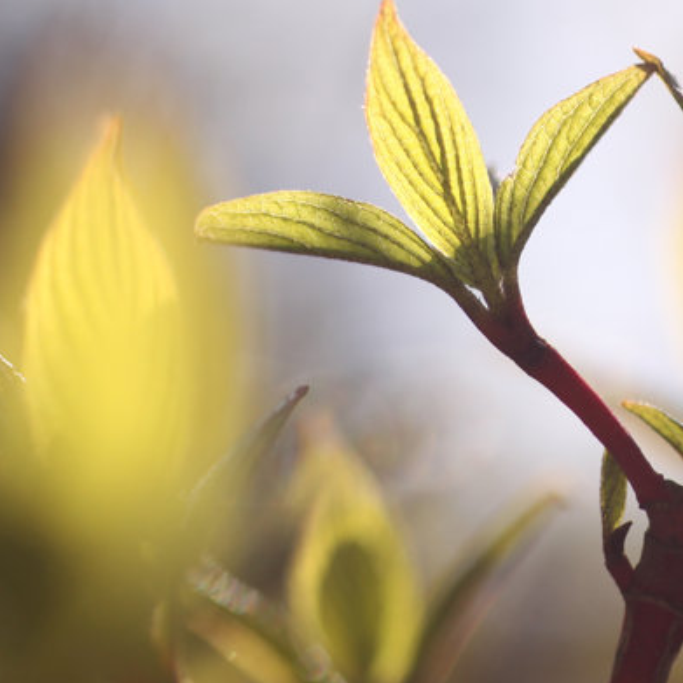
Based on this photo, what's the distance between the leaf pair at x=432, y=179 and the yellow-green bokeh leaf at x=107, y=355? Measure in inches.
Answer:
Looks like 1.1 inches.
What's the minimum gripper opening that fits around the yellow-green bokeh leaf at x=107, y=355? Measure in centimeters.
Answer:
Just about 1.3 centimeters.
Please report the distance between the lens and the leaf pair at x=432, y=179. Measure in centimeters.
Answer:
Close to 14.0 centimeters.
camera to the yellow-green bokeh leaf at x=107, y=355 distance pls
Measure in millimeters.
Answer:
Looks like 140 millimeters.
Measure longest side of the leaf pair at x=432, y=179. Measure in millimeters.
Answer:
I make the leaf pair at x=432, y=179 about 36 millimeters.
